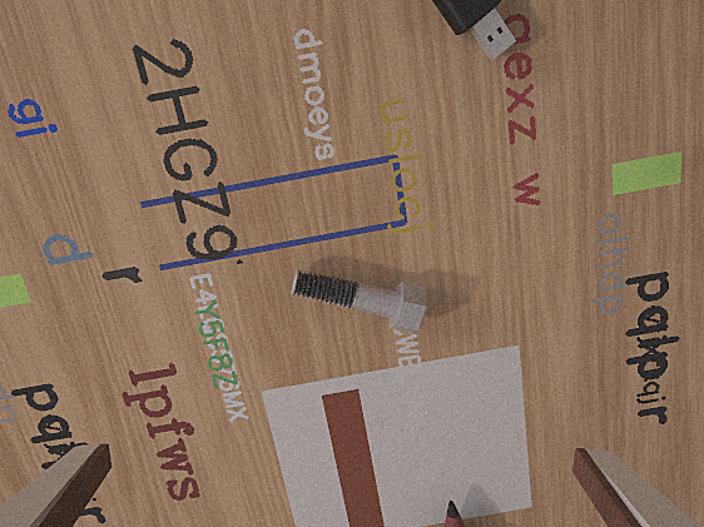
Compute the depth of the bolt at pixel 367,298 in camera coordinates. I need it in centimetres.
Roughly 17.9cm.
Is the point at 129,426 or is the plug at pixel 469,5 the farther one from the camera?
My answer is the point at 129,426.
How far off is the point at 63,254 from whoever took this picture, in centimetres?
Close to 18.0cm.
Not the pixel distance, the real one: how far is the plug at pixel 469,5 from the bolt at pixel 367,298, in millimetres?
Around 94mm, point to point.
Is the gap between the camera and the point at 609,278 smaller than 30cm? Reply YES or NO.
YES
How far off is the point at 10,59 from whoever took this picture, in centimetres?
The depth is 16.1cm.
